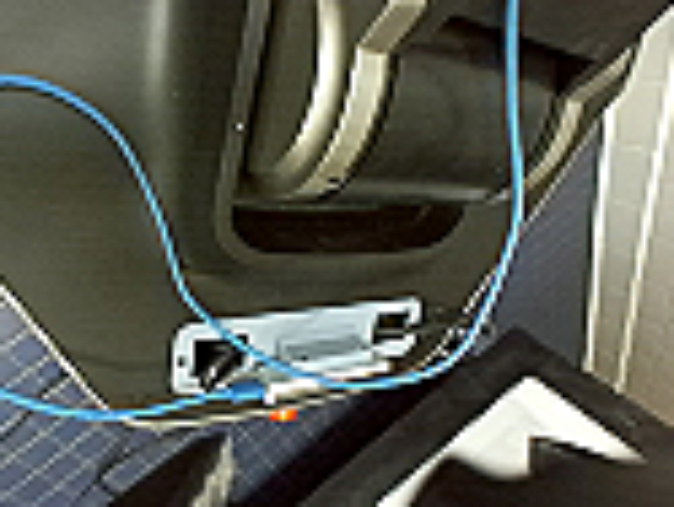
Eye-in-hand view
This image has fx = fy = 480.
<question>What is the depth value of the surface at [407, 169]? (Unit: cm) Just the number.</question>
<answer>25.0</answer>
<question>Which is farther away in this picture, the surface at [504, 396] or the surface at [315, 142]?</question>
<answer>surface at [504, 396]</answer>
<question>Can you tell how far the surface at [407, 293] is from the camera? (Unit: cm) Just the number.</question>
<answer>42.0</answer>
